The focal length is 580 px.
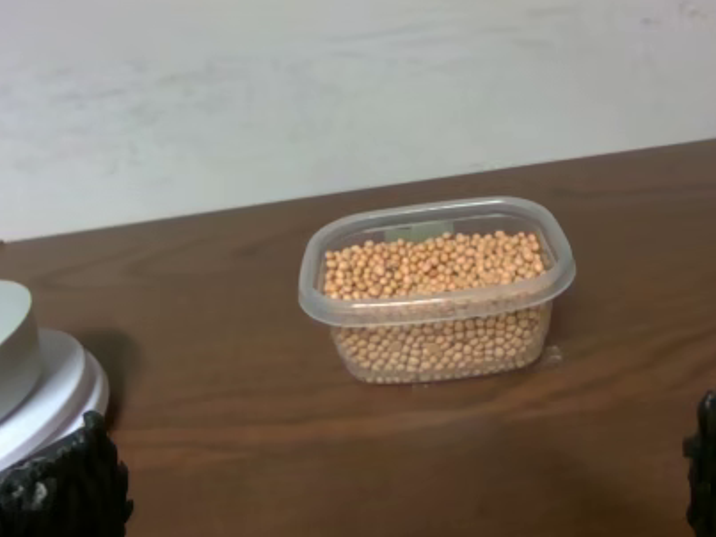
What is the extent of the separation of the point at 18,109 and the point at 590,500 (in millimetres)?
601

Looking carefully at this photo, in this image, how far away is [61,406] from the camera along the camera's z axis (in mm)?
340

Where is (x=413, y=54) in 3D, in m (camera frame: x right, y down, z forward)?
(0.054, -0.208, 0.554)

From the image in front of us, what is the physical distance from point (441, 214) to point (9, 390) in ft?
0.91

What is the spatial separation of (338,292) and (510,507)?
0.15m

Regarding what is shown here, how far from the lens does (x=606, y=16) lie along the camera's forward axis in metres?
0.54

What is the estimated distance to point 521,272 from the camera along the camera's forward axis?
0.34 metres

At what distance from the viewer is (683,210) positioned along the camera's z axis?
0.47 meters

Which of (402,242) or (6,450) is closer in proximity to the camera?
(6,450)

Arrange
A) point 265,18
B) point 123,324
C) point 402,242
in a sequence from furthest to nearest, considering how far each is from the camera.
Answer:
point 265,18 > point 123,324 > point 402,242

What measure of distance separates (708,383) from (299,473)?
23.2 centimetres

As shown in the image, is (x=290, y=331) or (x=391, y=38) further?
(x=391, y=38)

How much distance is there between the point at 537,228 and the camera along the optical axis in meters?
0.36

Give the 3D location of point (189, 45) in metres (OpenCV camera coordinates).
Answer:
(-0.158, -0.210, 0.549)

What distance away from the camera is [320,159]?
0.61m

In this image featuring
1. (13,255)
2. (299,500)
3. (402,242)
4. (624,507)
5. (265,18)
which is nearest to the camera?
(624,507)

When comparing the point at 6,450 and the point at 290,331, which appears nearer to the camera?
the point at 6,450

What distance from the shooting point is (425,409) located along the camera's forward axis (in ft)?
1.10

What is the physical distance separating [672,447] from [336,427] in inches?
7.06

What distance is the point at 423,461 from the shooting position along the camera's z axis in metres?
0.30

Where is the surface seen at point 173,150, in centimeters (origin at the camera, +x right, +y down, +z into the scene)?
(-18.8, -12.1, 60.2)

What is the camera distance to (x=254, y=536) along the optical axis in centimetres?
28.6

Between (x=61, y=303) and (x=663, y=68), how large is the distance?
61.8 cm
